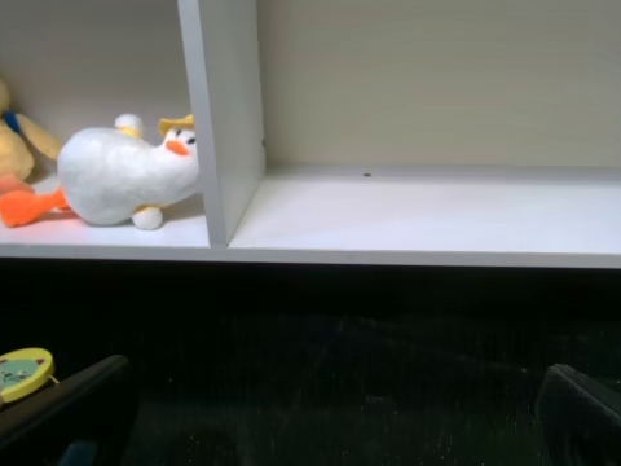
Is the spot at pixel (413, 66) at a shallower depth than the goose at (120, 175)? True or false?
false

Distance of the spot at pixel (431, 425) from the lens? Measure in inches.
The spot at pixel (431, 425) sits about 11.0 in away.

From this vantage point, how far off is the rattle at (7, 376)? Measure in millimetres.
Depth: 311 mm.

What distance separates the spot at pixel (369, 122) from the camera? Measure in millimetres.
It's about 451 mm away.

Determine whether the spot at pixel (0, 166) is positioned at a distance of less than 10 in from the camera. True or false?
false

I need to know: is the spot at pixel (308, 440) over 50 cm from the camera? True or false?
false

